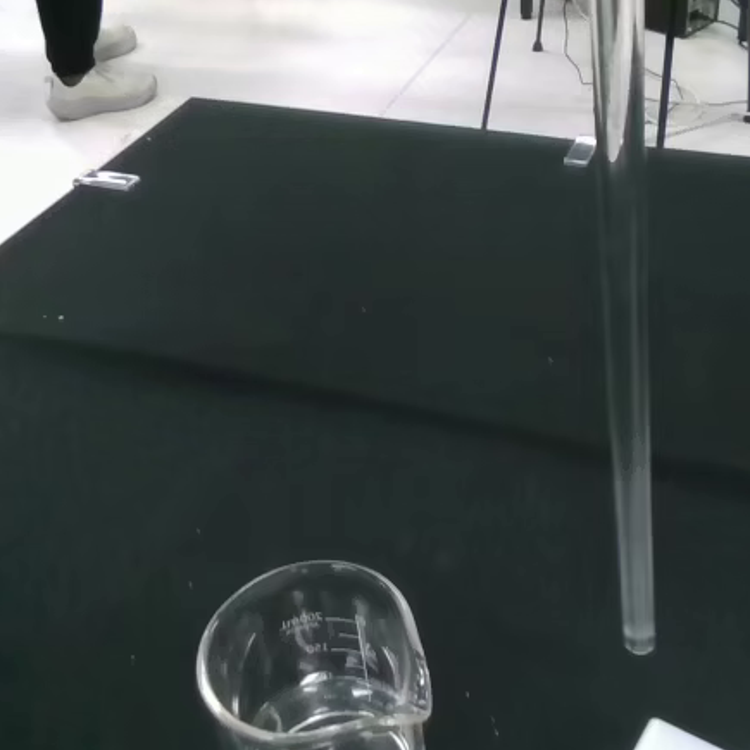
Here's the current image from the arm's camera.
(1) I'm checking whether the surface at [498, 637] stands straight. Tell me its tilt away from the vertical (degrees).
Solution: 90
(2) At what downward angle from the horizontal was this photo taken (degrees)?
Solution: 39
